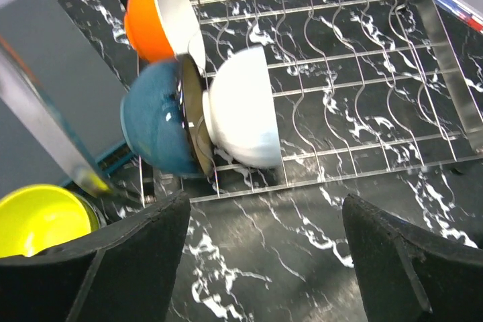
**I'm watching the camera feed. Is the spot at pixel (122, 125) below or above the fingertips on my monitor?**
Above

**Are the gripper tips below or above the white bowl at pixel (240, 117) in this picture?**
Below

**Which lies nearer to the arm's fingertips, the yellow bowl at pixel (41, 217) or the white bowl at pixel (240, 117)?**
The white bowl

